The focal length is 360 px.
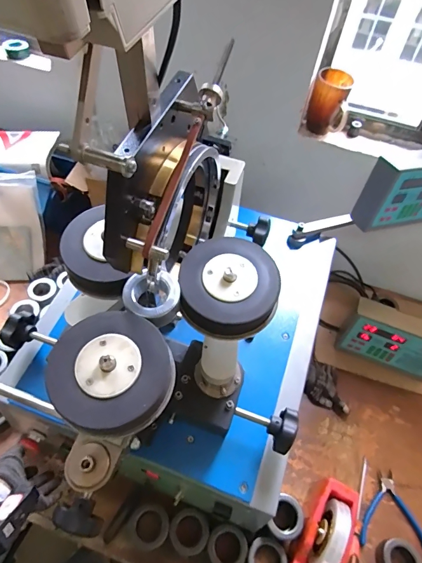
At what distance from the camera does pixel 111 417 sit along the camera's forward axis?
0.368 metres

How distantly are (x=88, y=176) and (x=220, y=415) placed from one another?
0.712m

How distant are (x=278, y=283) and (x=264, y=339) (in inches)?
8.97

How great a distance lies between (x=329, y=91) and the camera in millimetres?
759

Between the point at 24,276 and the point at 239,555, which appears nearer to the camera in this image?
the point at 239,555

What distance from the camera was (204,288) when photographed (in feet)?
1.495

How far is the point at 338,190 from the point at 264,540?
2.348ft

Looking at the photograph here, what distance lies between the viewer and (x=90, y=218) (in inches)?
19.77

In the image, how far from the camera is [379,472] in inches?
29.10

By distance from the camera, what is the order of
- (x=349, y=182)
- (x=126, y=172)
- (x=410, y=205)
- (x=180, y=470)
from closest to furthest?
(x=126, y=172) < (x=180, y=470) < (x=410, y=205) < (x=349, y=182)

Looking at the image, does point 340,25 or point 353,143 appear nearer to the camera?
point 340,25

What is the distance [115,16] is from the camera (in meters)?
0.179

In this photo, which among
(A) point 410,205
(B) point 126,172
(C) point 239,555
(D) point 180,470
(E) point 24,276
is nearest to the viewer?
(B) point 126,172

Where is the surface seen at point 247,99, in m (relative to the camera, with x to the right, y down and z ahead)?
(0.086, -0.427, 0.841)

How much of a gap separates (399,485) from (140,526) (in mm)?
526

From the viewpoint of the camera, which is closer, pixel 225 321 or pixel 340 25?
pixel 225 321

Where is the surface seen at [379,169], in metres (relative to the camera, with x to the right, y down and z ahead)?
(0.321, -0.212, 0.684)

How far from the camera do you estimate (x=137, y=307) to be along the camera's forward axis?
0.435m

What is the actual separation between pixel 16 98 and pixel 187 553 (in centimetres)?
120.2

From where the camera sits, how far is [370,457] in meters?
0.756

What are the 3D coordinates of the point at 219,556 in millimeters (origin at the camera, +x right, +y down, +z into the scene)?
(15, 478, 622)

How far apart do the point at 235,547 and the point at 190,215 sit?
58.4 cm

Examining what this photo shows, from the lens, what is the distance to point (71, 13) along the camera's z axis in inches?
5.94
